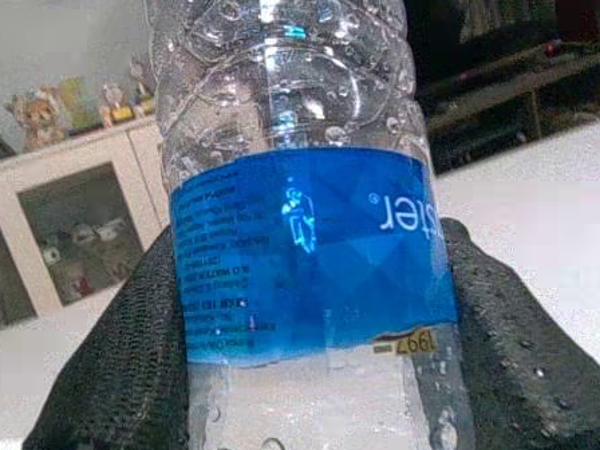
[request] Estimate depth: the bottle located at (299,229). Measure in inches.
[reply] The bottle located at (299,229) sits about 2.7 in away.
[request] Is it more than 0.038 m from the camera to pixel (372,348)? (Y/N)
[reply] Y
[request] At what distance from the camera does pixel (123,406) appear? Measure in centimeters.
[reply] Somewhere near 6.0 cm.
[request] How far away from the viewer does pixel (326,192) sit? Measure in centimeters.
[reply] Approximately 7.0 cm.
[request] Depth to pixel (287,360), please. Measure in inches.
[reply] 2.7 in.
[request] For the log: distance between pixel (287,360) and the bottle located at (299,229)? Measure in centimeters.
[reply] Close to 1.6 cm.
